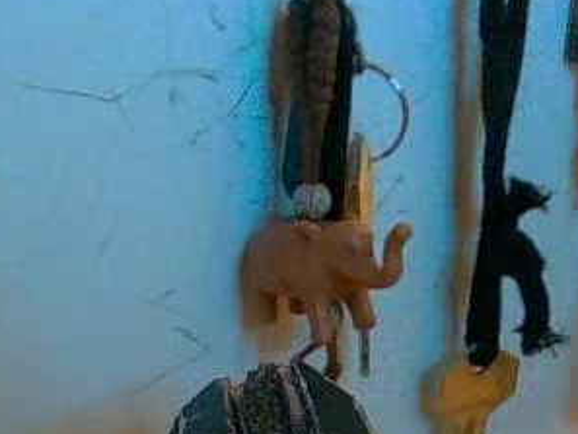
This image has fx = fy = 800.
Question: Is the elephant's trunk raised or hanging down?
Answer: The elephant's trunk is curled upwards.

Question: depth of the surface at (510, 230)
(Unit: inches)
Answer: 6.9 inches

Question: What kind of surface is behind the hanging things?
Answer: They hang in front of a pale, bluish-white surface with dark scratches or marks on it.

Question: Depth-wise, which is further back, the surface at (211, 115) or the surface at (528, 121)?
Answer: the surface at (528, 121)

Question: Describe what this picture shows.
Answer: A brown elephant charm, a metal ring and keys hang in front of a pale, scuffed surface, with a knotted black cord to the right and a dark object at the bottom edge.

Question: Estimate the distance between the camera and the elephant charm at (322, 257). (Unit: inches)
Answer: 5.3 inches

